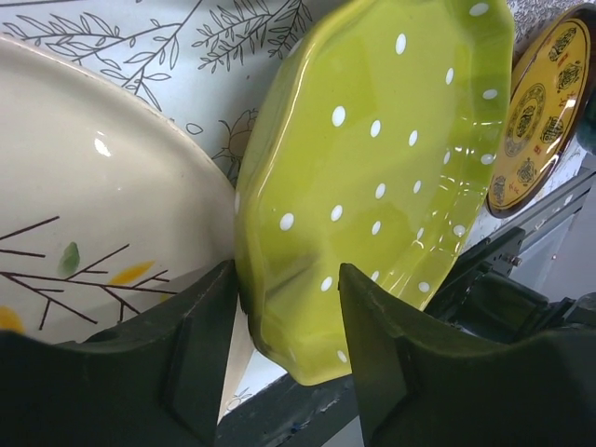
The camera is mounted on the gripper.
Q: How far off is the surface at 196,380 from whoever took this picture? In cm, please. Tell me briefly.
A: The range from the camera to the surface at 196,380 is 8.9 centimeters.
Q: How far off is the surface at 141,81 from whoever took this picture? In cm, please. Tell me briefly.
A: The range from the camera to the surface at 141,81 is 10.8 centimeters.
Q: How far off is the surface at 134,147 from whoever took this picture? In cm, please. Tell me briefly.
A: The range from the camera to the surface at 134,147 is 10.8 centimeters.
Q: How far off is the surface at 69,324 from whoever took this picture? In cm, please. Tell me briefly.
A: The range from the camera to the surface at 69,324 is 11.8 centimeters.
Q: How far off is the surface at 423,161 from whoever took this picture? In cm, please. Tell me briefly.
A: The range from the camera to the surface at 423,161 is 19.3 centimeters.
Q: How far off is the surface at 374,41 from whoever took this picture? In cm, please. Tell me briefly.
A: The range from the camera to the surface at 374,41 is 13.1 centimeters.
